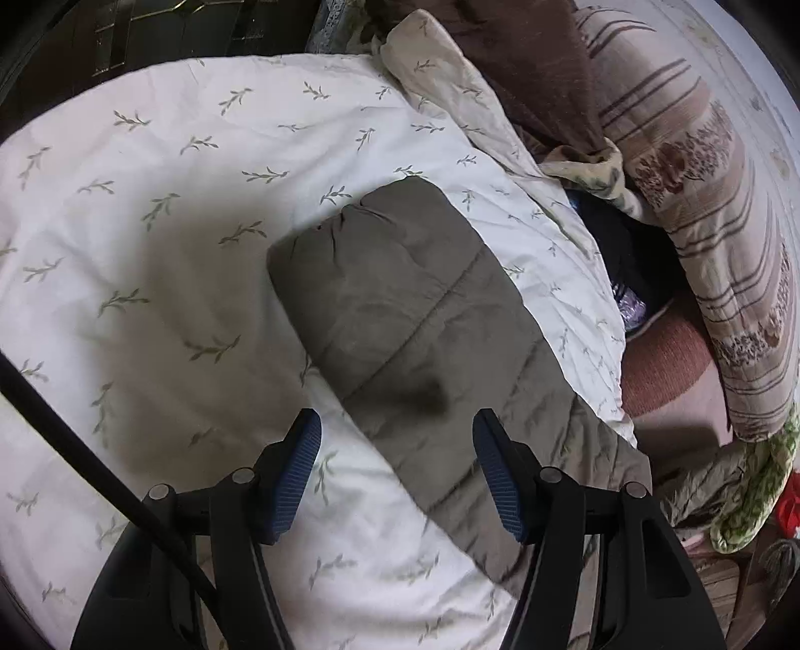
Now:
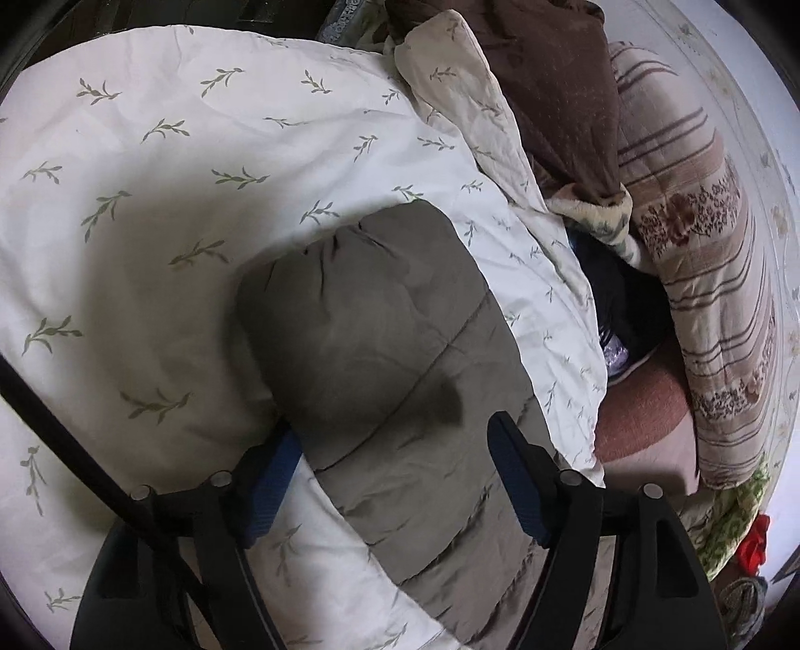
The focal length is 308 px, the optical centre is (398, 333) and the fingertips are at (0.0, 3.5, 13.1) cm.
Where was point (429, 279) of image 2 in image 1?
[425, 239]
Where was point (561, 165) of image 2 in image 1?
[547, 130]
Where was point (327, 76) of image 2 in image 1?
[324, 84]
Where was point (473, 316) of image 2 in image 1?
[470, 267]
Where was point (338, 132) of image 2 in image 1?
[341, 129]
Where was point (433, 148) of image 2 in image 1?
[425, 131]
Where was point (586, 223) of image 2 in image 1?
[579, 181]
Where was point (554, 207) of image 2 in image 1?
[546, 170]
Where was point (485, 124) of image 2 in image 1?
[469, 104]
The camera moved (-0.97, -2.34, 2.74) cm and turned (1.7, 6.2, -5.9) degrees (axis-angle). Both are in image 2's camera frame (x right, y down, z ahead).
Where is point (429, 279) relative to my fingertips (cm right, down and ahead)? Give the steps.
Same point in image 1: (425, 239)
Lens distortion: too large to triangulate
Depth ≈ 13.7 cm
Right of the camera = (x − centre x) × depth / focal length = (429 − 398) × 13.7 / 308 = 1.4 cm
Down from the camera = (y − centre y) × depth / focal length = (279 − 333) × 13.7 / 308 = -2.4 cm
Offset = (right, down, depth) − fingertips = (1.4, -2.4, 13.7) − (0.0, 3.5, 13.1) = (1.4, -5.9, 0.6) cm
Would closing now pinch that exact spot? no
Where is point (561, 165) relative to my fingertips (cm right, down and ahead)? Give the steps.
Same point in image 1: (547, 130)
Lens distortion: too large to triangulate
Depth ≈ 22.5 cm
Right of the camera ≈ 15.2 cm
Down from the camera ≈ -15.7 cm
Offset = (right, down, depth) − fingertips = (15.2, -15.7, 22.5) − (0.0, 3.5, 13.1) = (15.2, -19.2, 9.4) cm
Would closing now pinch that exact spot? no
